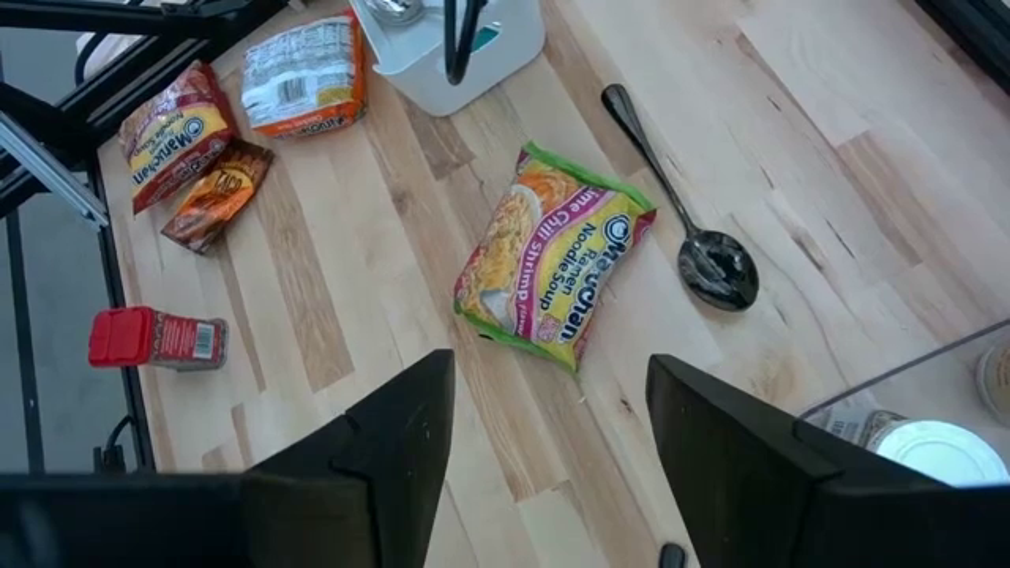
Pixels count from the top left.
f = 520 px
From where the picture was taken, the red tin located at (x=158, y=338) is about 419 mm away.
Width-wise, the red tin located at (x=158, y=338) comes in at 44 mm.
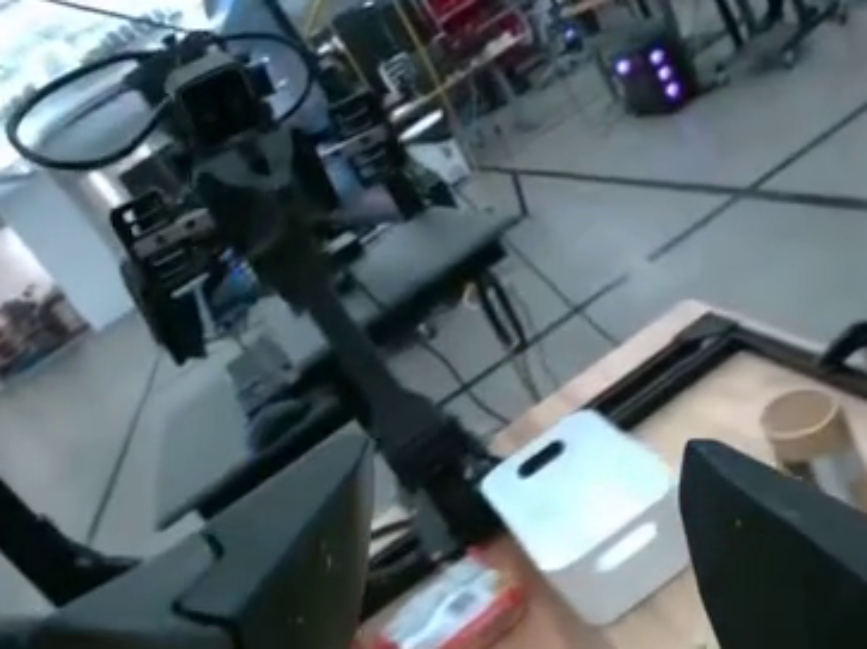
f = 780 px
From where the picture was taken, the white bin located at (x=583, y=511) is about 678 mm away.
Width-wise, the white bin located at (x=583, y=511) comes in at 142 mm.
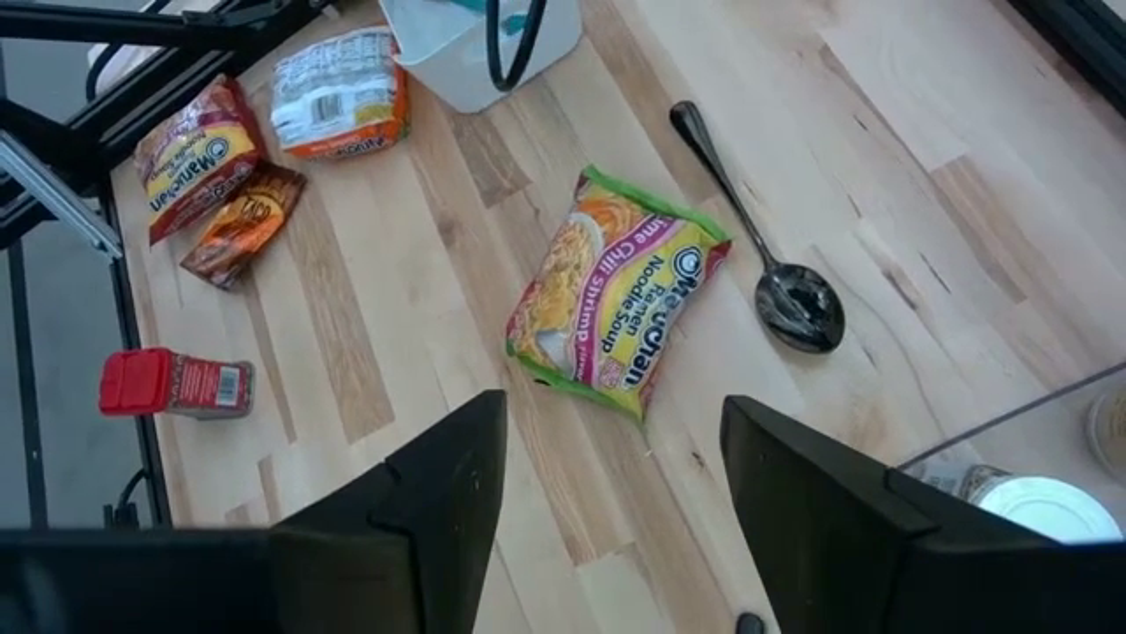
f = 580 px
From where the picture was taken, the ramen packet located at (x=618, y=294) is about 352 mm away.
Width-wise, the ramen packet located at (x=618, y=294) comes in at 97 mm.
